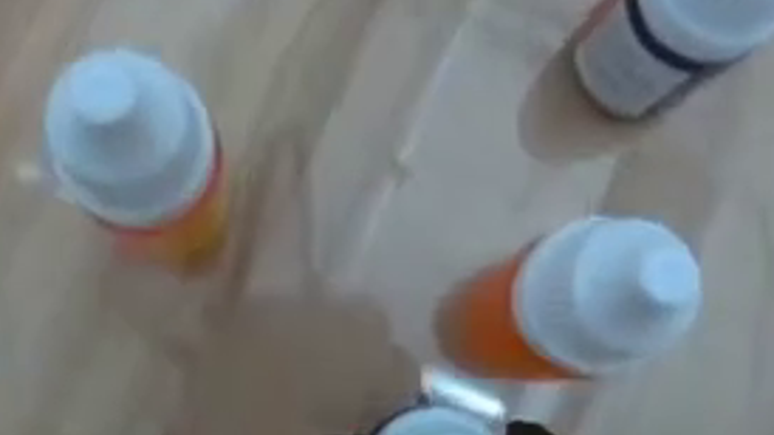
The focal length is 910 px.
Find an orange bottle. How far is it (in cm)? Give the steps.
Position in the image: (583, 303)
Opposite edges: (548, 239), (592, 373)
Span in pixels = √((592 - 548)² + (373 - 239)²) = 141 px
Real span ≈ 1.5 cm
Distance from the camera = focal length × real span / span in pixels = 910 × 1.5 / 141 = 9.7 cm
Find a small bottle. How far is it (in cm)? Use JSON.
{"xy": [701, 1], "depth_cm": 10.3}
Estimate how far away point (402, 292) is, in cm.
13.5
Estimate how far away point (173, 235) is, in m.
0.113
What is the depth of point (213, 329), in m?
0.132
